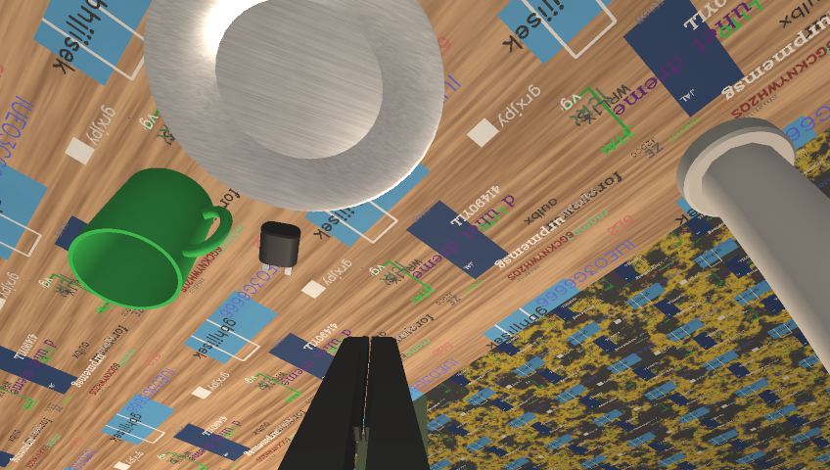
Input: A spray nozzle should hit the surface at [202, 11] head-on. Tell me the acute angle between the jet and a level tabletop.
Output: 78 deg
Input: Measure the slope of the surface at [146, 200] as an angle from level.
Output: 88 deg
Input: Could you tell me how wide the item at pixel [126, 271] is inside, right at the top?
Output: 7.9 cm
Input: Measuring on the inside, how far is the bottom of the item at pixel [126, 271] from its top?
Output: 8.6 cm
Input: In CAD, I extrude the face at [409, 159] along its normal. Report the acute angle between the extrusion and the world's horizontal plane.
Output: 81 deg
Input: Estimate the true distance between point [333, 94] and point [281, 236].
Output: 14.4 cm
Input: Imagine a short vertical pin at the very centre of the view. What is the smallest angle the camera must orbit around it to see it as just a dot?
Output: 38 deg
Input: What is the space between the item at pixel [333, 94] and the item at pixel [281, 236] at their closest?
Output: 2.7 cm
